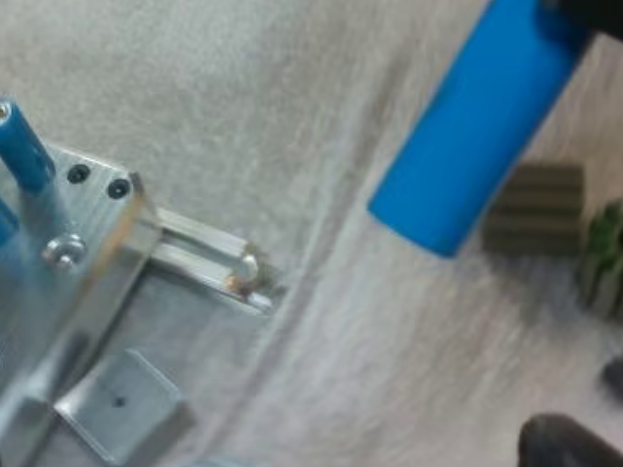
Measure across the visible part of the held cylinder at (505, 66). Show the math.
Real span ≈ 1.8 cm
Edge pixels: (465, 43), (558, 97)
Span in the image = sqrt((558 - 465)^2 + (97 - 43)^2) = 108 px
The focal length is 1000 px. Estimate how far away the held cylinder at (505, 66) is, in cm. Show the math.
Distance = focal length * real span / span in the image = 1000 * 1.8 / 108 = 16.7 cm
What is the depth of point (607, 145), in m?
0.464
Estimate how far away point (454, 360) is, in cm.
42.8
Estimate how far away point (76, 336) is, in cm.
42.4
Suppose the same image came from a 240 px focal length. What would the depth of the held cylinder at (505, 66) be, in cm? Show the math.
Distance = focal length * real span / span in the image = 240 * 1.8 / 108 = 4.0 cm
